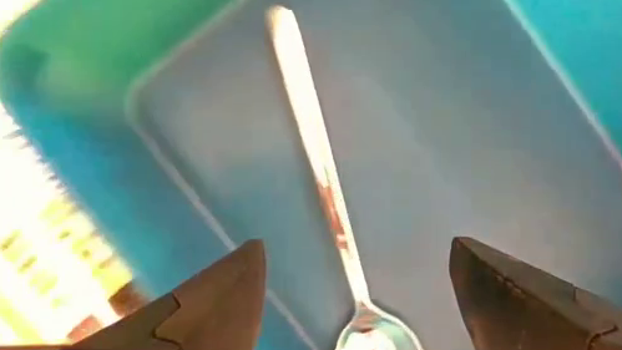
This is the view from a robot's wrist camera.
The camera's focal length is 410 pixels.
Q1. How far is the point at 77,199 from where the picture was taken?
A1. 13.8 cm

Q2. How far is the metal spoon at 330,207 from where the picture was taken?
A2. 18.7 cm

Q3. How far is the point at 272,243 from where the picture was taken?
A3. 18.8 cm

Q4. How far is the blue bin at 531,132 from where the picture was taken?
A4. 18.1 cm

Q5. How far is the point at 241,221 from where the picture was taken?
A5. 18.9 cm

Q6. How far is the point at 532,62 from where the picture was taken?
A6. 17.9 cm

